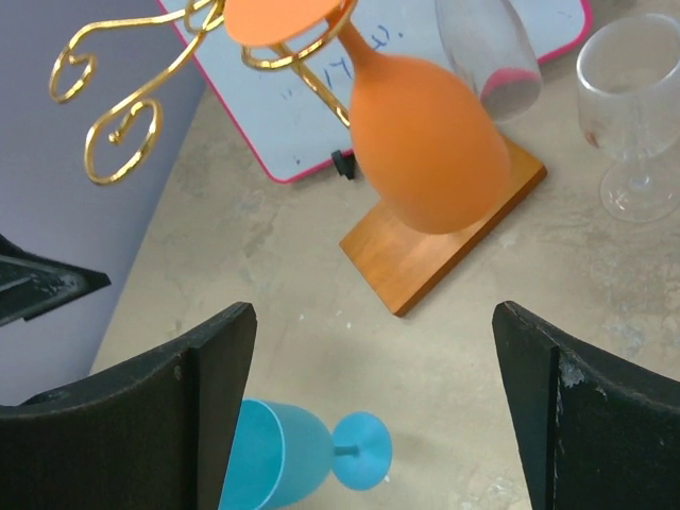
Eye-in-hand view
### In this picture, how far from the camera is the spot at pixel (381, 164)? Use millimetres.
241 mm.

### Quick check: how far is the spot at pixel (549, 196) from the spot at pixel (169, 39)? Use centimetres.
75.1 cm.

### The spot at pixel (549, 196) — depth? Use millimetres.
440 mm.

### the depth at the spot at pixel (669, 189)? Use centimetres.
37.9 cm.

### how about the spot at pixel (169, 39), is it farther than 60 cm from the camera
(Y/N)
Y.

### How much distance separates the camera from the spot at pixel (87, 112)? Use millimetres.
782 mm.

